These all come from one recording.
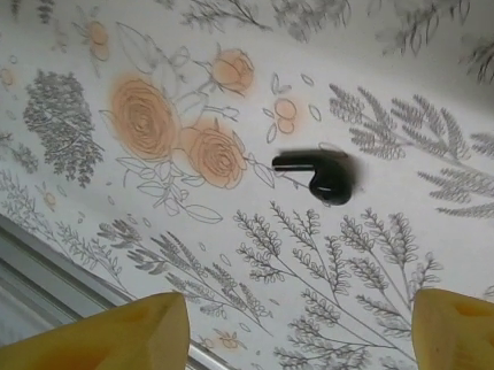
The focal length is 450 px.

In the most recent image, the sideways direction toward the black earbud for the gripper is right.
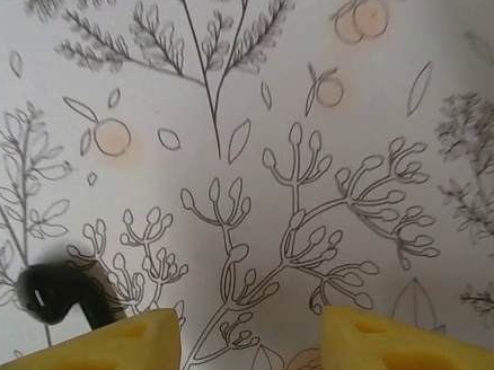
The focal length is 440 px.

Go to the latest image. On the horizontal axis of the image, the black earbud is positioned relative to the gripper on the left.
